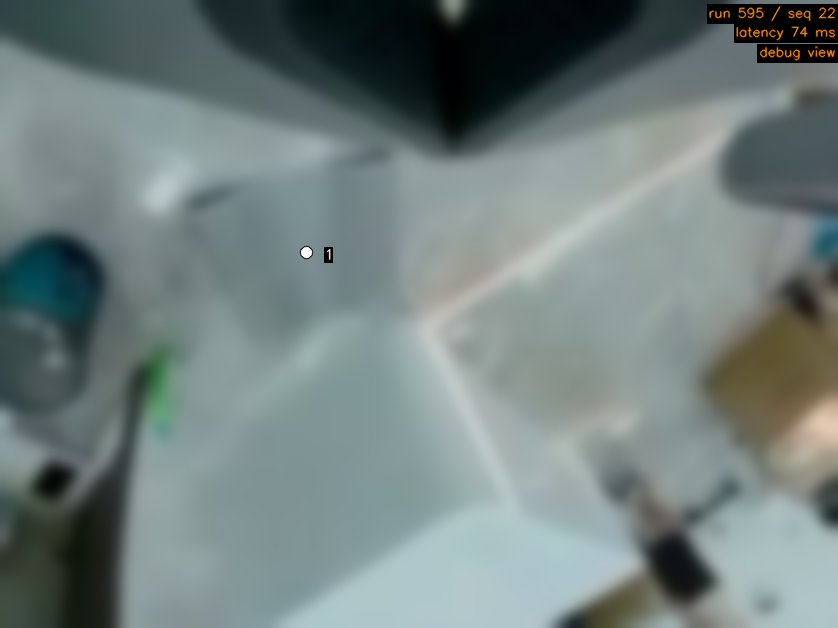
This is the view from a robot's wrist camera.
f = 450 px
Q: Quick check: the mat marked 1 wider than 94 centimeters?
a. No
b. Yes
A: a
